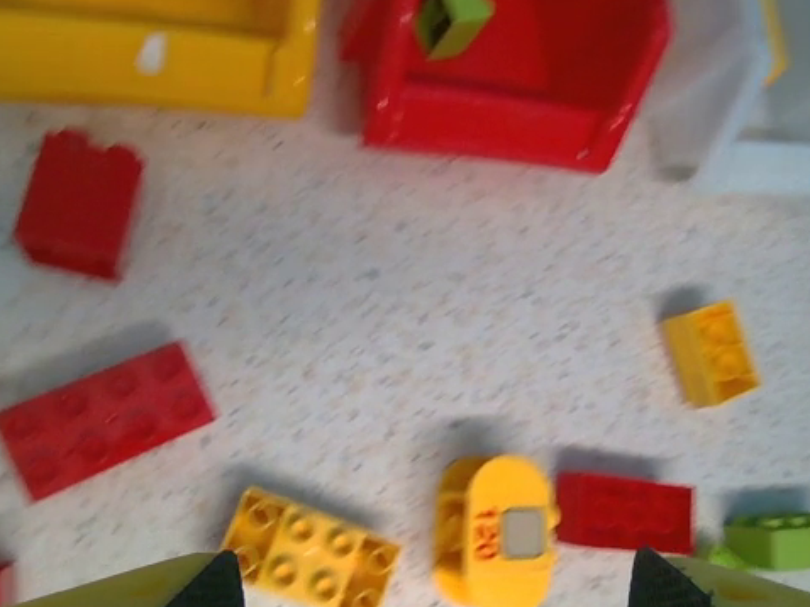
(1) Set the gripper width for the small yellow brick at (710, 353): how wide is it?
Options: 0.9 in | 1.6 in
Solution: 1.6 in
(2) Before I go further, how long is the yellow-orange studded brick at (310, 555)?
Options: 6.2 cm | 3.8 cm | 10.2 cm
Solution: 6.2 cm
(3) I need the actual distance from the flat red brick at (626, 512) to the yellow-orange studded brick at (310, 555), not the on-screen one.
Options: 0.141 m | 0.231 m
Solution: 0.141 m
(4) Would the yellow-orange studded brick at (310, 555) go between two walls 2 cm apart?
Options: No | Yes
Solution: No
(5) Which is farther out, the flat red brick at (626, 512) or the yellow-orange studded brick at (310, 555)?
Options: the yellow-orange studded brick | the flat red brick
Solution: the flat red brick
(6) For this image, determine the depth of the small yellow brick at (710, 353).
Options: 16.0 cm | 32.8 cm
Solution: 32.8 cm
